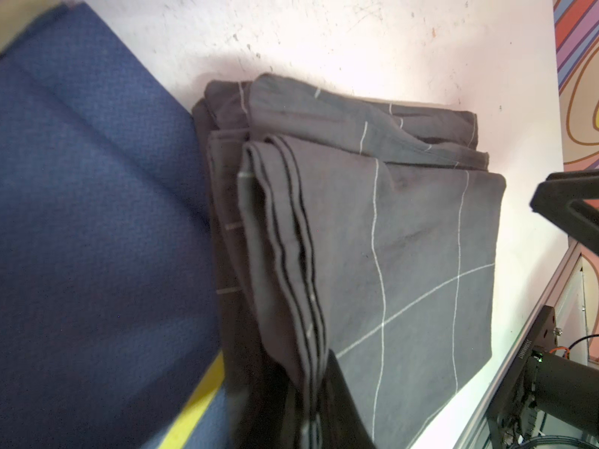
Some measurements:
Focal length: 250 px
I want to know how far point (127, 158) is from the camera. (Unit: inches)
3.5

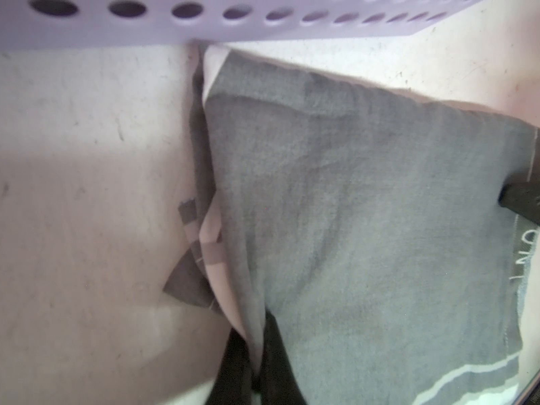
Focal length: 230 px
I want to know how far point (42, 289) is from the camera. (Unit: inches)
2.6

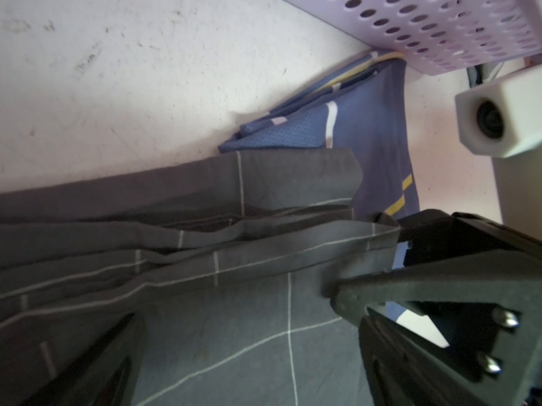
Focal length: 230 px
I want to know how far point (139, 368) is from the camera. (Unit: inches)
3.5

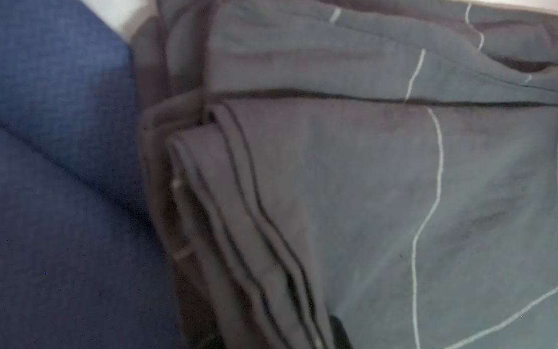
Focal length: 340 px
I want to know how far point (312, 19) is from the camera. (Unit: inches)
3.5

